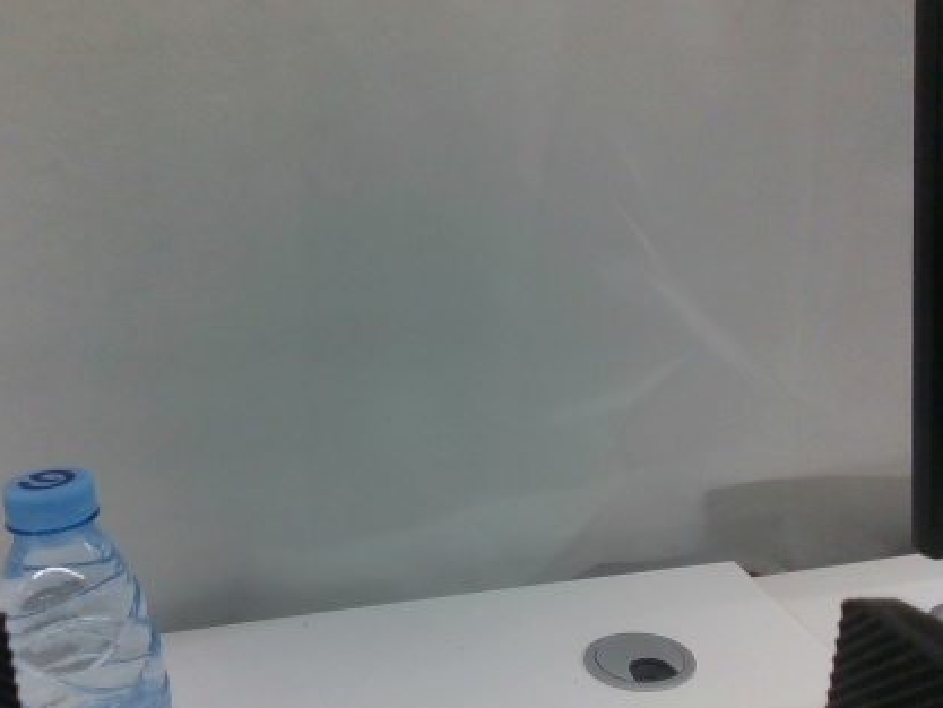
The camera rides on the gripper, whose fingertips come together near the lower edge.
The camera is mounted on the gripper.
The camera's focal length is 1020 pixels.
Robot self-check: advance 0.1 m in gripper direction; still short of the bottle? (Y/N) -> Y
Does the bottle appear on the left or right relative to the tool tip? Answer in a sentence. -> That's left.
